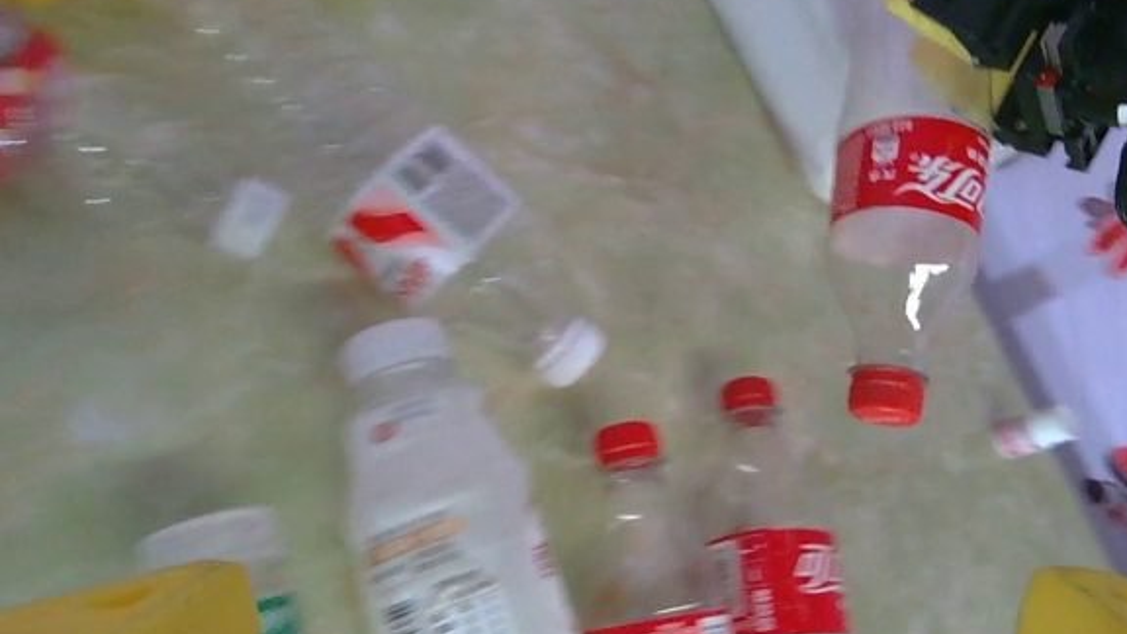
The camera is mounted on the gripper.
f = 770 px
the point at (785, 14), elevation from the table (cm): 5.2
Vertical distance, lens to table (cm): 31.1
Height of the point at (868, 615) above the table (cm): 0.0
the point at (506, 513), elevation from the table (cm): 6.4
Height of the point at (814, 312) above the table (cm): 0.0
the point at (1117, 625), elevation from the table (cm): 27.1
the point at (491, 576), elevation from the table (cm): 6.6
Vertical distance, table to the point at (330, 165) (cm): 5.1
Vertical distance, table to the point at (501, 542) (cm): 6.5
